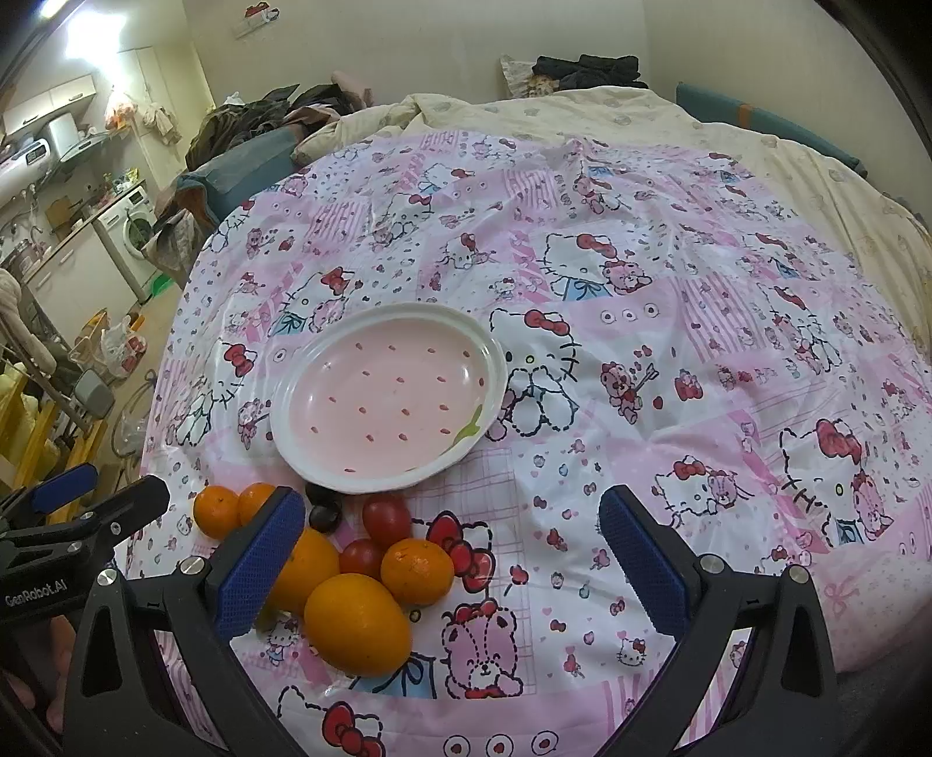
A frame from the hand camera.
the mandarin or the cloth in front	The mandarin.
distance from the mandarin at (417, 571) to the cloth at (670, 350)	27 cm.
the empty pink plate range from camera	26 cm.
the empty pink plate_width	20 cm.
